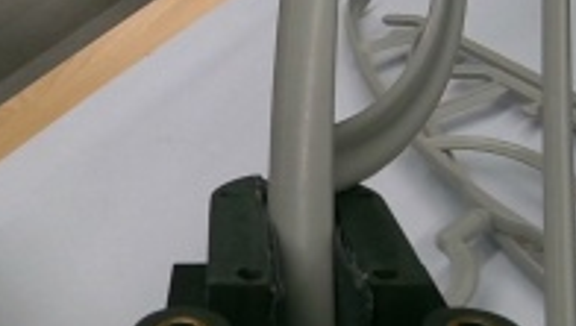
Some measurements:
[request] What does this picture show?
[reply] It shows a close view of a dark gripper at a grey, curved plastic-looking object, with more grey pieces on a pale surface behind it.
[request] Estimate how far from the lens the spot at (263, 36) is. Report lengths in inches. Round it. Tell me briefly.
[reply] Around 19 inches.
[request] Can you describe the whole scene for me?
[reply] A dark gripper with two jaws is at the bottom of the view, around a smooth grey bar with a curved piece joined to it. More grey curved and straight pieces lie behind it on a pale surface. A strip of light wood-coloured edging runs across the upper left corner.
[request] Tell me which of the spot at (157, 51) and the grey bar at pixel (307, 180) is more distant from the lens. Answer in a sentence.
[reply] The spot at (157, 51) is further.
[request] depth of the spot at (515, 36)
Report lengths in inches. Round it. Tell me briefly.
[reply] 17 inches.
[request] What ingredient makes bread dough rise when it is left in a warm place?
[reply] Yeast
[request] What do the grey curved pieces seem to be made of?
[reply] They seem to be made of plastic.
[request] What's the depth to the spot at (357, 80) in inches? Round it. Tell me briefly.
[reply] About 17 inches.
